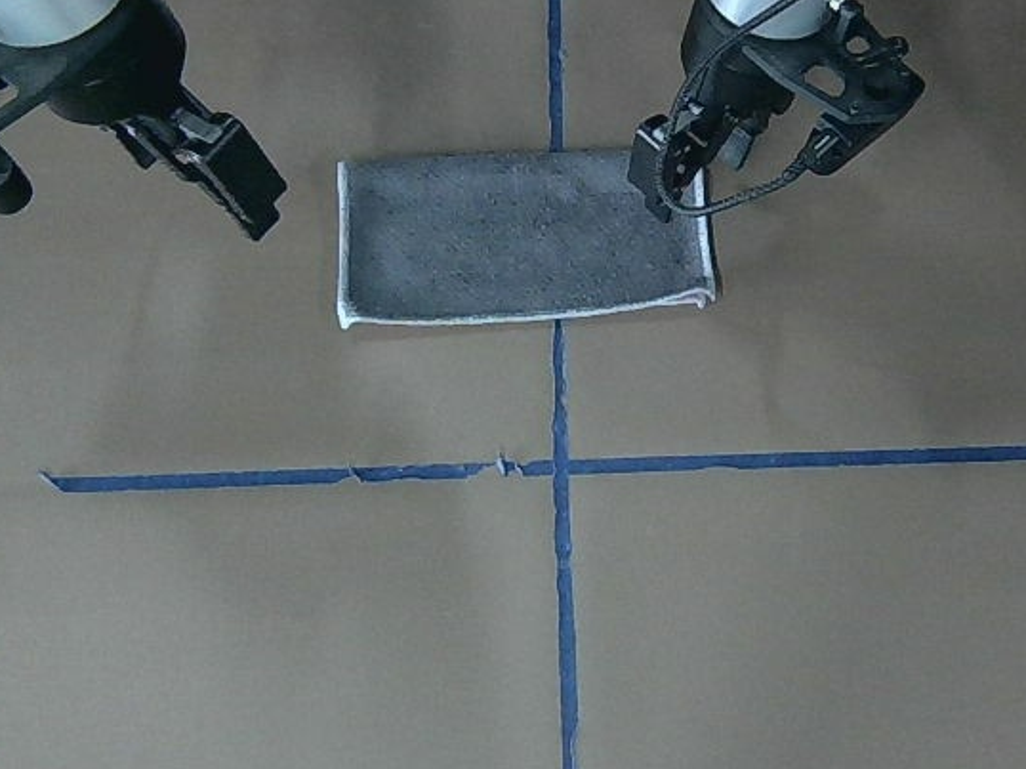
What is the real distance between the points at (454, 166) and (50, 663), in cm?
39.6
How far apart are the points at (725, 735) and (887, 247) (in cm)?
34.5
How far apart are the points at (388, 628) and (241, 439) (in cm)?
15.6
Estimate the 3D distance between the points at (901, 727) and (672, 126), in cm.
37.8
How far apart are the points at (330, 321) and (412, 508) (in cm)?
14.1
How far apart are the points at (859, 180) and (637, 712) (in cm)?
39.4
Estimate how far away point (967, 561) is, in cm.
82.0
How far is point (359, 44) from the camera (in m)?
0.960
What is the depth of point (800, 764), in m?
0.769
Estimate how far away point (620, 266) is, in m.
0.882
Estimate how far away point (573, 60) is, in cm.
95.9
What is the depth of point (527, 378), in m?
0.858
